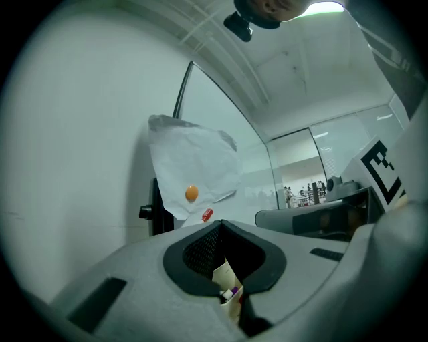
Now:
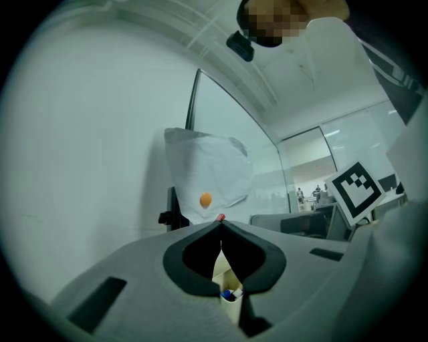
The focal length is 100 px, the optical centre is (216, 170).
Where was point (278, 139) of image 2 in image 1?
[268, 138]
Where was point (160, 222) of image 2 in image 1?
[140, 216]
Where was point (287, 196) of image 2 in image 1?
[276, 194]
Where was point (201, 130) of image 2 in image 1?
[189, 120]
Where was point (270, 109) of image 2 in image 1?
[261, 109]
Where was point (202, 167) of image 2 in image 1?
[188, 158]
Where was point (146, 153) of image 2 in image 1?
[131, 146]
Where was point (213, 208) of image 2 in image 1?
[200, 203]
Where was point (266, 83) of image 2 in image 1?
[259, 83]
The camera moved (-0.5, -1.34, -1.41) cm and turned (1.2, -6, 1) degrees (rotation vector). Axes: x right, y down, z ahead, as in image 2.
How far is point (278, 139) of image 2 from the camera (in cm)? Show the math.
In image 1: (268, 138)
Lens distortion: too large to triangulate
Depth ≈ 199.6 cm
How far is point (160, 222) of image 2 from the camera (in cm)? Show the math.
In image 1: (140, 216)
Lens distortion: too large to triangulate
Depth ≈ 15.7 cm
